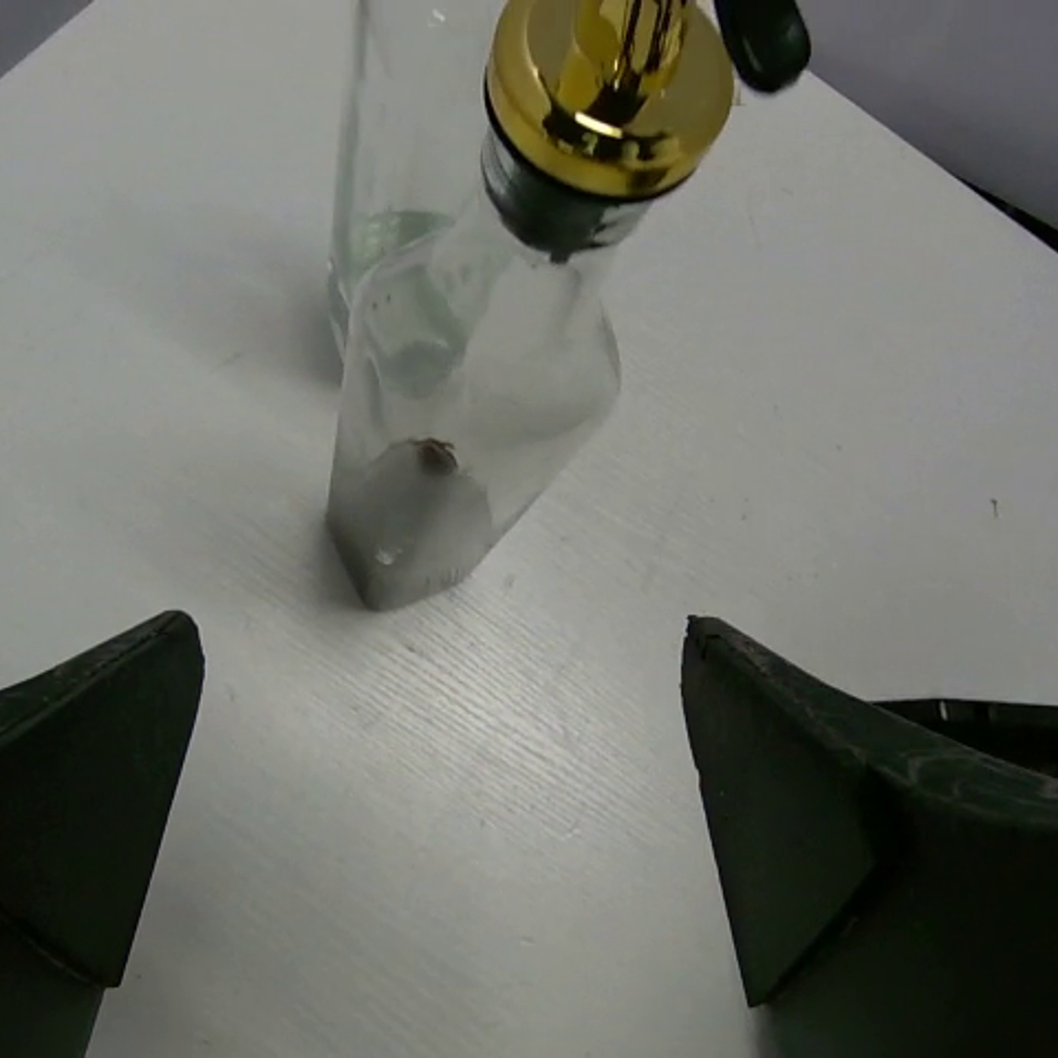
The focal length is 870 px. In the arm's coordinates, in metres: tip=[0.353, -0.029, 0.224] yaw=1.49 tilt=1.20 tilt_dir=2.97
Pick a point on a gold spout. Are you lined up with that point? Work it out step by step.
Gold spout: at (609, 89)
Going straight down, the gripper lands at: (329, 734)
Offset right in the picture: about 0.010 m
Offset up in the picture: about 0.063 m
Picture right, in the arm's axes = (cos(yaw), sin(yaw)) = (cos(1.49), sin(1.49)) = (0.081, 0.997)
Picture up, in the arm's axes = (-sin(yaw), cos(yaw)) = (-0.997, 0.081)
Move = offset right * picture right + offset up * picture up = 0.010 * (0.081, 0.997) + 0.063 * (-0.997, 0.081) = (-0.062, 0.015) m
New position = tip + move = (0.353, -0.029) + (-0.062, 0.015) = (0.291, -0.014) m
Length of the move = sqrt((-0.062)^2 + 0.015^2) = 0.064 m
Lined up (within 0.02 m)? 0.064 >= 0.02, so no
